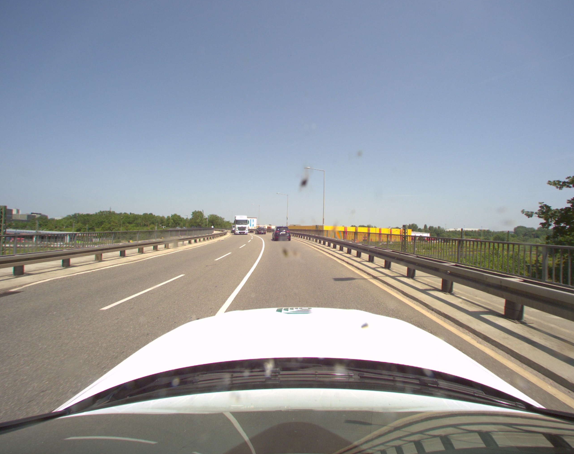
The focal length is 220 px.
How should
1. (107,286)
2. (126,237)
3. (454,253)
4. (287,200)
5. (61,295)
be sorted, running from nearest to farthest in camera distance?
1. (61,295)
2. (107,286)
3. (454,253)
4. (126,237)
5. (287,200)

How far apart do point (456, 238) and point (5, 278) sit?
1401 cm

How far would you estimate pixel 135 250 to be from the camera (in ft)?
42.1

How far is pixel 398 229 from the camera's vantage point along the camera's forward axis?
25.0m

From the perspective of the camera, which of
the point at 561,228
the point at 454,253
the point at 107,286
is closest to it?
the point at 107,286

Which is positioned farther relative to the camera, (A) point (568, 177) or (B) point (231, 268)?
(A) point (568, 177)

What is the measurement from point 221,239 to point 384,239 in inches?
737

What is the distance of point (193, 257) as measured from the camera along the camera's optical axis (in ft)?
36.5

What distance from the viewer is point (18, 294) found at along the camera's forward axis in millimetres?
5253

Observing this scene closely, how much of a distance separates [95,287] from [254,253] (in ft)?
24.4

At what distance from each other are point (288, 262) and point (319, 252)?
356cm

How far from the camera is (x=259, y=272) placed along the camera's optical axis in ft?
23.3

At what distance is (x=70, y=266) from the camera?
8.01 m

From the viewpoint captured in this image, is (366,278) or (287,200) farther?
(287,200)

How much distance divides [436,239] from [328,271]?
4.92 metres

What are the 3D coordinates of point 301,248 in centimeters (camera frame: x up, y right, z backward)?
(-144, 101, -1480)

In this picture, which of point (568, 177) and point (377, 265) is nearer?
point (377, 265)

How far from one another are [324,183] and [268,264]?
20883 mm

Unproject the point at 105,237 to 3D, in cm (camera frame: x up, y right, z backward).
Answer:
(-62, -1066, -1302)

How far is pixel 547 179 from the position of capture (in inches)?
364

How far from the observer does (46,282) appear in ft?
20.6

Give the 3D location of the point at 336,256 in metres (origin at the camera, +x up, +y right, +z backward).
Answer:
(-1.40, 2.42, -10.55)

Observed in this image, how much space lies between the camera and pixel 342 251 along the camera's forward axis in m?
11.9
